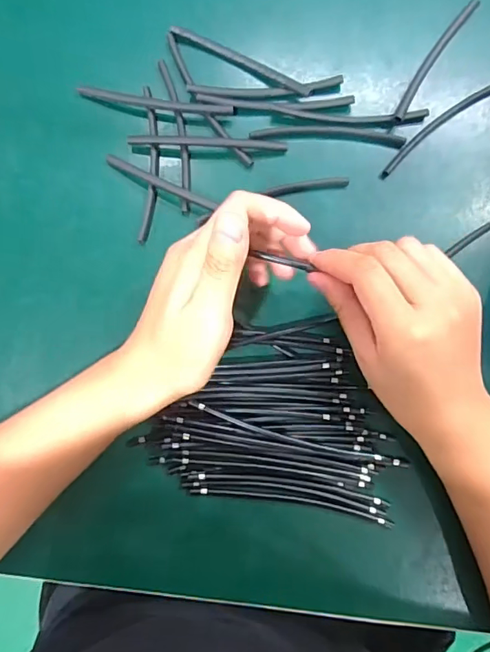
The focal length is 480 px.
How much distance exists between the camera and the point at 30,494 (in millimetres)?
279

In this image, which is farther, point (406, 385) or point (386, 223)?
point (386, 223)

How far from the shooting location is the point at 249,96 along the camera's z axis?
0.350 meters

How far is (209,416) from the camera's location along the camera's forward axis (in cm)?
32.0

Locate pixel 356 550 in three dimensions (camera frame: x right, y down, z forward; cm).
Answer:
(7.7, 15.6, 33.0)

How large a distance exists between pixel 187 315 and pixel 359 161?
0.636 feet

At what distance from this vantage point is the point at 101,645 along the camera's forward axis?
230 millimetres

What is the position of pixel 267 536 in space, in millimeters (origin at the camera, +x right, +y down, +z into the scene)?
(15, 144, 326)

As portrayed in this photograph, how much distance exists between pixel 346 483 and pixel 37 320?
0.244 m

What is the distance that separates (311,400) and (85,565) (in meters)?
0.193

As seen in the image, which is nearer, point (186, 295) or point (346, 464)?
point (186, 295)

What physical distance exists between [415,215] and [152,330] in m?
0.217

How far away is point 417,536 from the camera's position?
332 mm

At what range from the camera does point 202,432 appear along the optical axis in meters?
0.321

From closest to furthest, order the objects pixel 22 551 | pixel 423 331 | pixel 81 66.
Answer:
pixel 423 331, pixel 22 551, pixel 81 66

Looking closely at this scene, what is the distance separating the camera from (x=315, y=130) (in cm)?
35.6

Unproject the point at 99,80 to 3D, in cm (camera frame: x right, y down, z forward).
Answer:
(-10.7, -18.1, 35.1)

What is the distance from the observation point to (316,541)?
0.326 m

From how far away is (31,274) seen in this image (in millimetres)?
334

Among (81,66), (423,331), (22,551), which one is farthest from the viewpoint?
(81,66)

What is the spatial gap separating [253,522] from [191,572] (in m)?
0.056

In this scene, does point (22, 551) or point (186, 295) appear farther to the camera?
point (22, 551)

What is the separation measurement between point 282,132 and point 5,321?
24.4 centimetres
